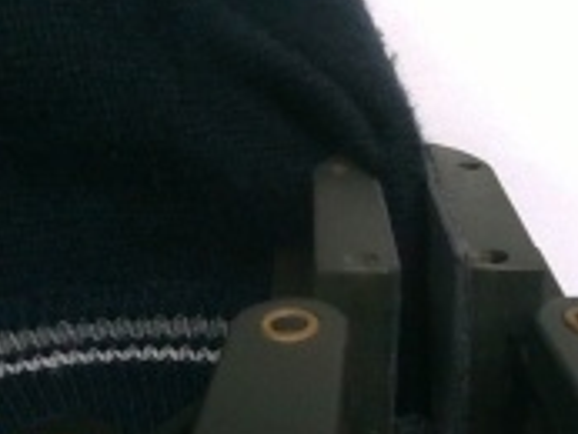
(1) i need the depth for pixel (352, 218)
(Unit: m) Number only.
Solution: 0.091
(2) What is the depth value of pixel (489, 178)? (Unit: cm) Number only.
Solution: 10.3
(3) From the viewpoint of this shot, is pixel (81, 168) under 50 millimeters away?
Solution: No.
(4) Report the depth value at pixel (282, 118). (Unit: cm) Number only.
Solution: 12.5
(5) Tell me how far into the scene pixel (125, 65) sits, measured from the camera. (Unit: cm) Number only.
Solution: 11.7
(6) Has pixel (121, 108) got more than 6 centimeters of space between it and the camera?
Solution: Yes.
